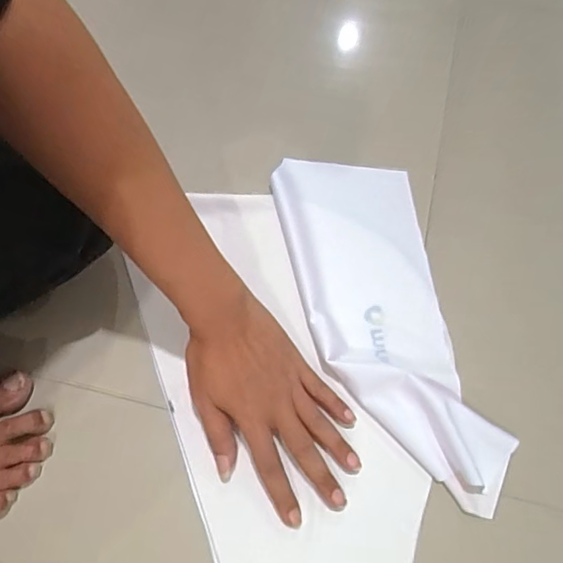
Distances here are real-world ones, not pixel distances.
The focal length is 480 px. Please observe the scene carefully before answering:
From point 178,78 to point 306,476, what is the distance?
0.760 metres

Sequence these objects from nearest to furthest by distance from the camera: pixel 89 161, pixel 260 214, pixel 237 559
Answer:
pixel 89 161 < pixel 237 559 < pixel 260 214

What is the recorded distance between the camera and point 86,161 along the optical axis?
0.298 m

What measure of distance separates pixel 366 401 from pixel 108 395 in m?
0.236

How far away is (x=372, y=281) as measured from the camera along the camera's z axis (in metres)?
0.486

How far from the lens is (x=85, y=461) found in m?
0.430

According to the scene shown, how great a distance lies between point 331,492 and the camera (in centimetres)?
40.4

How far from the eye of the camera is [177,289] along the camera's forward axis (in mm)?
369

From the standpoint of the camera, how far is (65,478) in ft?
1.393

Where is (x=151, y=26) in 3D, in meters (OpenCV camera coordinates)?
(-0.225, -0.440, 0.835)

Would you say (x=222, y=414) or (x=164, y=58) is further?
(x=164, y=58)

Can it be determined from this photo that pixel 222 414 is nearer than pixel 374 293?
Yes

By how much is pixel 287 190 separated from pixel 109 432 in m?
0.296

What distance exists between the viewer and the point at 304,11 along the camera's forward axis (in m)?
0.719

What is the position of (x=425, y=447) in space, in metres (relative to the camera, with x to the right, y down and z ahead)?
(0.125, 0.145, 0.421)

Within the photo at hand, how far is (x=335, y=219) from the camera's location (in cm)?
51.0

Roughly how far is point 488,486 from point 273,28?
0.696m

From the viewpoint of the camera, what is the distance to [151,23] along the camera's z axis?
0.830 metres

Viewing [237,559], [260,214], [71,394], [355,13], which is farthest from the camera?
[355,13]

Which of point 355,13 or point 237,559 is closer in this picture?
point 237,559

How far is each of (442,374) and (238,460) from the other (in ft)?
0.656

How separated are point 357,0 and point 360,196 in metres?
0.355

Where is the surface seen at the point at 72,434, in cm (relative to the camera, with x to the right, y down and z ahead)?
(-18.6, 13.7, 43.1)
